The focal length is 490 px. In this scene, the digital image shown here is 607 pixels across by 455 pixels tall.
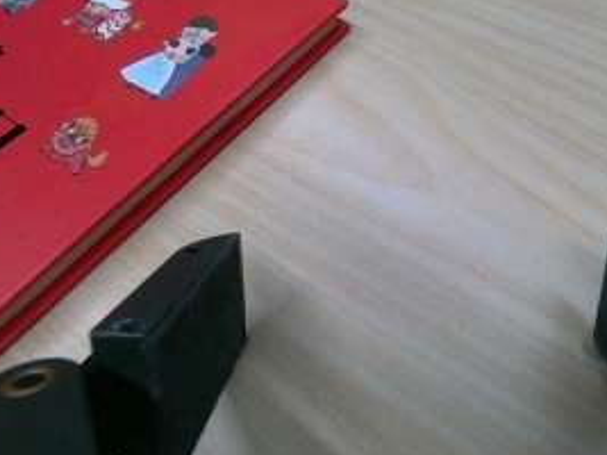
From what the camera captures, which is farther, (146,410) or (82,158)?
(82,158)

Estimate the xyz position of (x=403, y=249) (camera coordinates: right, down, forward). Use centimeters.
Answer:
(2.3, 0.5, 11.0)

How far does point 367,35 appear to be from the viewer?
14.6 cm

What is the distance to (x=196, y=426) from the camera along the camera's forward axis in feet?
0.242

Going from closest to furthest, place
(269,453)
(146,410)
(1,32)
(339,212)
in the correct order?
(146,410) → (269,453) → (339,212) → (1,32)

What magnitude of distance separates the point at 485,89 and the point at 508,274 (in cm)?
5.6

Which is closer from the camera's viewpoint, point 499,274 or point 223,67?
point 499,274

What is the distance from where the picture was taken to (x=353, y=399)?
95mm

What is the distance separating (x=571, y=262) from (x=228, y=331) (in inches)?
2.94

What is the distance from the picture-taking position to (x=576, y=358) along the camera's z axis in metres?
0.093

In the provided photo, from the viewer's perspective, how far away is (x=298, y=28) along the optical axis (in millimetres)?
133

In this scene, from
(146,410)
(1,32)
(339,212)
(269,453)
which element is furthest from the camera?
(1,32)

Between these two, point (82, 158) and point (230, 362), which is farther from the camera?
point (82, 158)

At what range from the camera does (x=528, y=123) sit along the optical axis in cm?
12.3

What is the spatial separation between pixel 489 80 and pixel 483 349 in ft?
0.251

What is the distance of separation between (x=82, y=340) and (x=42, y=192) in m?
0.033

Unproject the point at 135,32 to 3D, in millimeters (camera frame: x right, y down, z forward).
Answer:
(-44, -52, 138)

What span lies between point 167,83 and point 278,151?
0.104 feet

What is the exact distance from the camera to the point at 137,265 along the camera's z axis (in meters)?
0.115

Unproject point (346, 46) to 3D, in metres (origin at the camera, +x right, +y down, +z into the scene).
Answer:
(0.013, -0.053, 0.145)

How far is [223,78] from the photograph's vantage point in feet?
0.415

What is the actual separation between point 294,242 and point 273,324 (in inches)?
0.77

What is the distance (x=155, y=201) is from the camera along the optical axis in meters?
0.121
